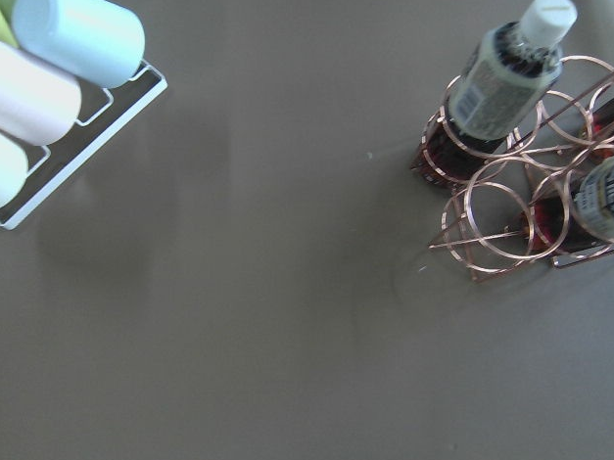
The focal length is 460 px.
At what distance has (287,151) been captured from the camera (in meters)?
0.502

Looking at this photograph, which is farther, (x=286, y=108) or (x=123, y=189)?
(x=286, y=108)

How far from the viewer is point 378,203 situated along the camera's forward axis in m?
0.488

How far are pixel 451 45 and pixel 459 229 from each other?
0.230 m

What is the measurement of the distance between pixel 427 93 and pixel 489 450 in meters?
0.380

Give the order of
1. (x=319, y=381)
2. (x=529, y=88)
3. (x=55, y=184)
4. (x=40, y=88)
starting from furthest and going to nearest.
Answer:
(x=55, y=184) → (x=319, y=381) → (x=40, y=88) → (x=529, y=88)

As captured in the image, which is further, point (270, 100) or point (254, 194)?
point (270, 100)

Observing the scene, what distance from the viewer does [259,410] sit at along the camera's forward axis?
1.400ft

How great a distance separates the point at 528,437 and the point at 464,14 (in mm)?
480

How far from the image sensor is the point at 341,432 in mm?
423

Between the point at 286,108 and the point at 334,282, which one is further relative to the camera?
the point at 286,108

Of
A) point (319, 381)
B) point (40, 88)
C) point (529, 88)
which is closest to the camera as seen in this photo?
point (529, 88)

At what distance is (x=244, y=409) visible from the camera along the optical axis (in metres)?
0.427

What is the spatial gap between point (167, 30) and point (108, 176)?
0.632ft

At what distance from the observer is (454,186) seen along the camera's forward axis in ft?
1.575

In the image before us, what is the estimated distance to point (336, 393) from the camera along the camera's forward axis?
433 mm

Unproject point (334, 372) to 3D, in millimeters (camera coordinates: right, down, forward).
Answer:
(26, 138, 438)

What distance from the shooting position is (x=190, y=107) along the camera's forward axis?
514 mm

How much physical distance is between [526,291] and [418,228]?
126 mm

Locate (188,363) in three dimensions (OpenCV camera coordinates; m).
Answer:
(-0.114, 0.128, 0.437)

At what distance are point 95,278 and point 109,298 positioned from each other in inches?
0.99

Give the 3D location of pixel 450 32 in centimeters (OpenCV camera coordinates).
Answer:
(17.4, -23.8, 55.0)

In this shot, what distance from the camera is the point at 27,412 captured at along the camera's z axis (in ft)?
1.381
